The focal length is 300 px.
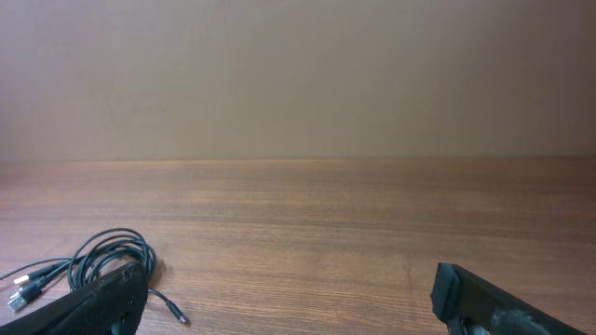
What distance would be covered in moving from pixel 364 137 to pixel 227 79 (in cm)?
28.9

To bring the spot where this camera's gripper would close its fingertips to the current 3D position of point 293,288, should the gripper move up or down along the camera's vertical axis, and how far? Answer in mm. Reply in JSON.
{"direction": "down", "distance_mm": 97}

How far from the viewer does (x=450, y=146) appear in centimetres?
57.8

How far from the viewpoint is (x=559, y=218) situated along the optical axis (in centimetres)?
39.4

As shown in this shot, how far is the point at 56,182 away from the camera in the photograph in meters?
0.623

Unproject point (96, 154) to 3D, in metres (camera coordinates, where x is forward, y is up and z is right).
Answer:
(0.717, 0.030, -0.475)

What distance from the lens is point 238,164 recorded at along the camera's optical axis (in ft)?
2.089

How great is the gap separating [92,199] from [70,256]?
167 millimetres

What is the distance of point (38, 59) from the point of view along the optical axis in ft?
2.056

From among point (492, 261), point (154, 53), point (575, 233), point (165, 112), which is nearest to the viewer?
point (492, 261)

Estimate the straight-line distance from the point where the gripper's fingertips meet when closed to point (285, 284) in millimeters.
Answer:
255

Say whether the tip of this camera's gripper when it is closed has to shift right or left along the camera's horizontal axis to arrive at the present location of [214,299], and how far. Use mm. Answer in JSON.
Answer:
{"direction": "left", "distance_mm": 85}

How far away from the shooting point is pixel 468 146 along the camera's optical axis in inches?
22.54

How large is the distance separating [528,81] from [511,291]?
1.256 ft

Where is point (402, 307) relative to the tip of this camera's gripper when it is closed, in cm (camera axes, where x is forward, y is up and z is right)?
(19.8, -10.3, 10.5)

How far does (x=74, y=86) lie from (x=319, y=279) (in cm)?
66.1

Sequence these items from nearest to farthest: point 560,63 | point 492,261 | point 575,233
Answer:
point 492,261 → point 575,233 → point 560,63

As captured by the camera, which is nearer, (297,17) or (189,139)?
(297,17)

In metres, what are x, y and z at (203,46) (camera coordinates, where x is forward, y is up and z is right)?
(0.561, 0.225, -0.171)

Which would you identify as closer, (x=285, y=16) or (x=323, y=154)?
(x=285, y=16)

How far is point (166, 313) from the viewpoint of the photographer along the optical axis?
12.17 inches

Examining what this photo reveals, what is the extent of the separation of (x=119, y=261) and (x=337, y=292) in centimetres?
27.6

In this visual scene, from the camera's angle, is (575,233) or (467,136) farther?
(467,136)

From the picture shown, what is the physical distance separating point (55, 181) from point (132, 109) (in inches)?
8.66

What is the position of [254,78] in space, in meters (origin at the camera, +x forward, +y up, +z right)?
(0.575, 0.168, -0.077)

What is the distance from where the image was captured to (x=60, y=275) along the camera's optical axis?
369mm

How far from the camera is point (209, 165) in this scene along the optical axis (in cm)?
64.4
